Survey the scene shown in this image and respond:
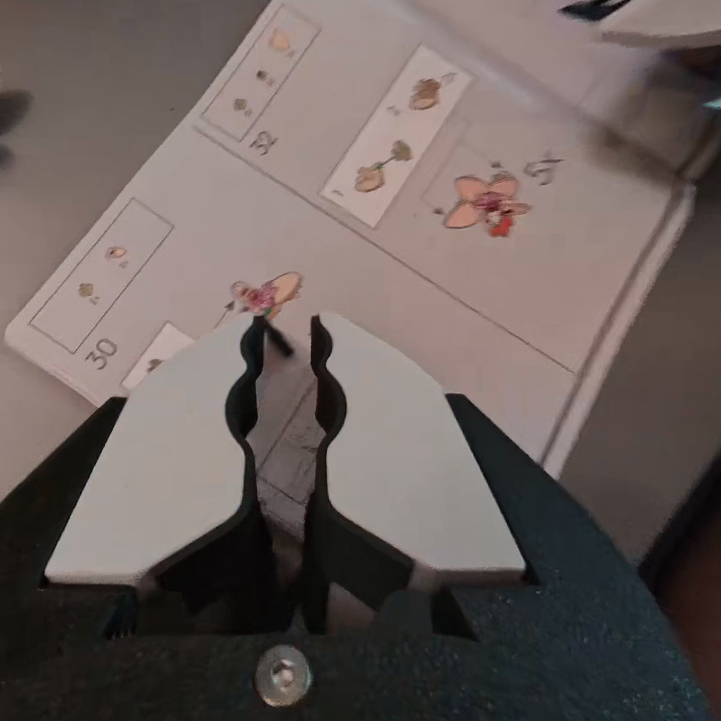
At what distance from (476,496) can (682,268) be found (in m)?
0.17

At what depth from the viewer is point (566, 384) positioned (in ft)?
0.60

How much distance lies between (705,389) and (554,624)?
6.72 inches

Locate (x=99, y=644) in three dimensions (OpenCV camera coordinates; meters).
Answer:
(-0.032, 0.034, 0.053)

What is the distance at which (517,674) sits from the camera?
0.176 feet

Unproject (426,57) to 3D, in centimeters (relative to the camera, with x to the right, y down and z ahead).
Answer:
(2.4, -12.0, 19.0)

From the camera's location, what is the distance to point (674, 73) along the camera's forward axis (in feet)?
0.72

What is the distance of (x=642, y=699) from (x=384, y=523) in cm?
3.3

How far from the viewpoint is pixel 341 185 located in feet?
0.56

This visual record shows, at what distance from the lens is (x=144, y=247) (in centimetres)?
14.8

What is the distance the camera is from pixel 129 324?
5.62 inches

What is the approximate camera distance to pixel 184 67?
0.532 feet

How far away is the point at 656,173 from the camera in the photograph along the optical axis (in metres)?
0.21

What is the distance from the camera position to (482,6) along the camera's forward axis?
20.1cm

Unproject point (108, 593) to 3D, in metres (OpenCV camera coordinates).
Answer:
(-0.034, 0.031, 0.058)
